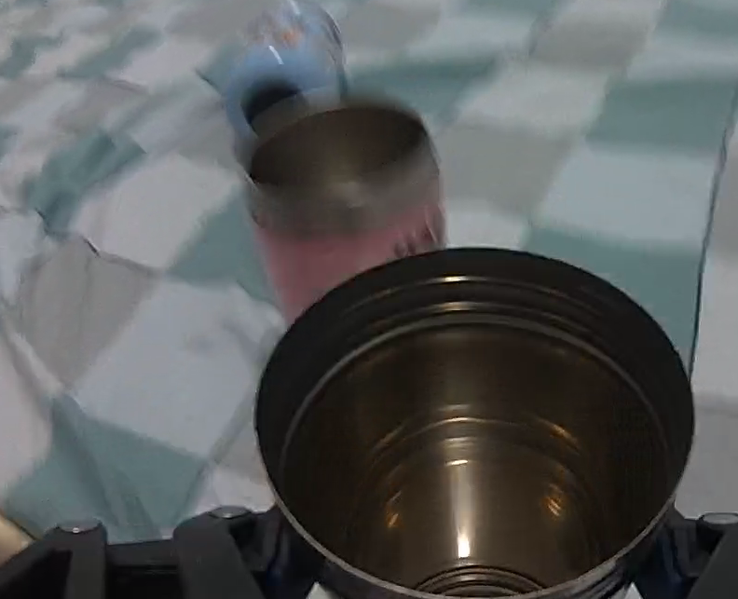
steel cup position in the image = (477,458)
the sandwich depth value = Not in the image.
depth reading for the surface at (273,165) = 285 millimeters.
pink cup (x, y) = (348,213)
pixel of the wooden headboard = No wooden headboard in view.
